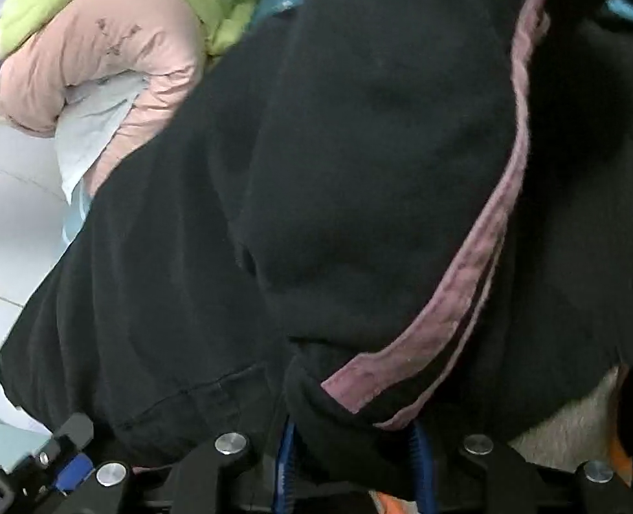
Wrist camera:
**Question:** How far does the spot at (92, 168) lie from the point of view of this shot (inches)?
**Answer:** 31.1 in

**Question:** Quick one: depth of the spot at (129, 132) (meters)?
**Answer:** 0.742 m

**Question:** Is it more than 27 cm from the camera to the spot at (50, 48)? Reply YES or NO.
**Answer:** YES

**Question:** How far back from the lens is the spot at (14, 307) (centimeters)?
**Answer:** 83.8 cm

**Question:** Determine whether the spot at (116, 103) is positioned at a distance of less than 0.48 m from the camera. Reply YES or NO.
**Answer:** NO

